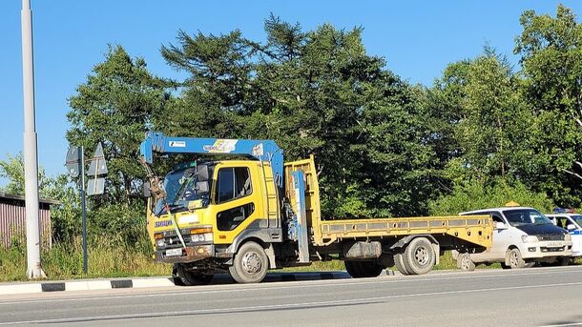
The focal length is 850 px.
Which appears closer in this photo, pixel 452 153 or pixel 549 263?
pixel 549 263

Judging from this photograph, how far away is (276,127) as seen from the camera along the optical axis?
50.5 meters

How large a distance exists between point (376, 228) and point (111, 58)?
5085 centimetres

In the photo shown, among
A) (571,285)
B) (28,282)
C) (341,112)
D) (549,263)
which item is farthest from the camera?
(341,112)

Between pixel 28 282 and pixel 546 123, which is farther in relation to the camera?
pixel 546 123

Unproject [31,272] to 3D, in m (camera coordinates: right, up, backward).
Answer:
(-5.96, -2.49, -19.48)

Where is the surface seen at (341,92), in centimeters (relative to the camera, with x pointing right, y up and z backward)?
(302, 426, -5125)

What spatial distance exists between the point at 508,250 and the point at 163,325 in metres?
16.6

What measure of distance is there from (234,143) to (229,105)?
36.4m

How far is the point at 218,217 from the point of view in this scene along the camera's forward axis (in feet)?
58.3

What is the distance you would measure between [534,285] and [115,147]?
51279mm

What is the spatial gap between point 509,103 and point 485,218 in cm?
3753

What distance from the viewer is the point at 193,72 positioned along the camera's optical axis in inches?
2152

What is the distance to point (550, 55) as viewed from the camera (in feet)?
182

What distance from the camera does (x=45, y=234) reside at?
24.6 m

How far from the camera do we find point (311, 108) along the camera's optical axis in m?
50.5

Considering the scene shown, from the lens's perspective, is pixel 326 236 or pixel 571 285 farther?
pixel 326 236

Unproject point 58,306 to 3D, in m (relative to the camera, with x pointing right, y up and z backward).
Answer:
(-3.60, -2.22, -13.17)

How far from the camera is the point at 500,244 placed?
24.9 metres

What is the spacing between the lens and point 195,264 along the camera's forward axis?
733 inches

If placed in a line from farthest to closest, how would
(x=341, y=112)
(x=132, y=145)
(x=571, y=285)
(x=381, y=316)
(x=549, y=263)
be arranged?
(x=132, y=145), (x=341, y=112), (x=549, y=263), (x=571, y=285), (x=381, y=316)

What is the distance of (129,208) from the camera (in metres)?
61.7

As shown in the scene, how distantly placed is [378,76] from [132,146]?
1830 centimetres
